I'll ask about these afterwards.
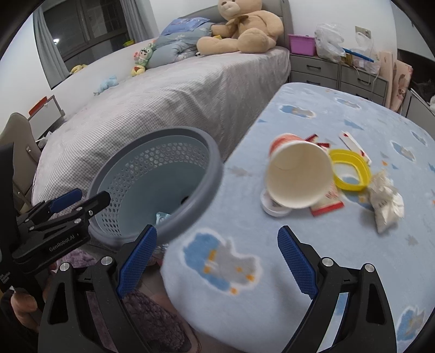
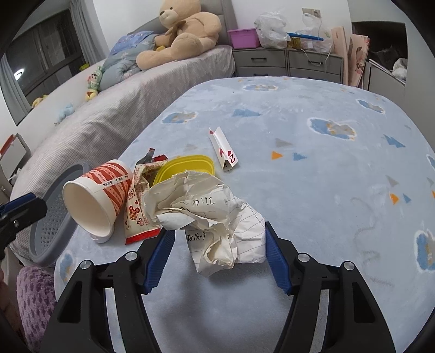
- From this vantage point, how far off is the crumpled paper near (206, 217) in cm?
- 10.1 cm
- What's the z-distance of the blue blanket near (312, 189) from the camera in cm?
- 15.4 cm
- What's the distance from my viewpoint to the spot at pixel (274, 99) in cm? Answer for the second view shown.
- 30.3 cm
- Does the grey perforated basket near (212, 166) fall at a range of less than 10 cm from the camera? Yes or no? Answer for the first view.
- no
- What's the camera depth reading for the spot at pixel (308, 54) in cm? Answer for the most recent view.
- 85.3 cm
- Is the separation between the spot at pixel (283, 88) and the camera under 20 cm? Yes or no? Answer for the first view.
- no
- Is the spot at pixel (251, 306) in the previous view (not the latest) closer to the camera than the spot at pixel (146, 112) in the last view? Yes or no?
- yes
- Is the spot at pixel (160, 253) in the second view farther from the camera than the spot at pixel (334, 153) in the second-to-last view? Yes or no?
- no
